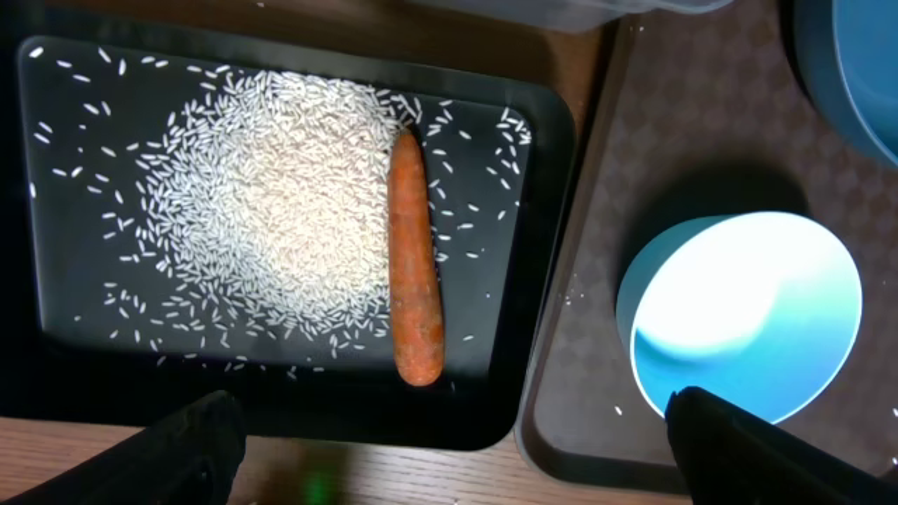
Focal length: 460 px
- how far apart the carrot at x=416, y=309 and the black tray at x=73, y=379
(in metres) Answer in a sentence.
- The black tray at x=73, y=379 lies at a distance from the carrot at x=416, y=309 of about 0.191 metres.
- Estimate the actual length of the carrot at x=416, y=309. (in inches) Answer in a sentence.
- The physical length of the carrot at x=416, y=309 comes to roughly 5.1 inches.
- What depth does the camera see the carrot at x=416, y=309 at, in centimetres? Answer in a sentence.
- The z-distance from the camera to the carrot at x=416, y=309 is 23.0 centimetres.
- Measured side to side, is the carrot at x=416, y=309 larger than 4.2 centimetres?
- no
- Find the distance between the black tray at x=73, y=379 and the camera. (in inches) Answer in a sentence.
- In camera coordinates, the black tray at x=73, y=379 has a depth of 9.6 inches.
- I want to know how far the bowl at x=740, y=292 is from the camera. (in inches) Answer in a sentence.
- The distance between the lens and the bowl at x=740, y=292 is 10.4 inches.
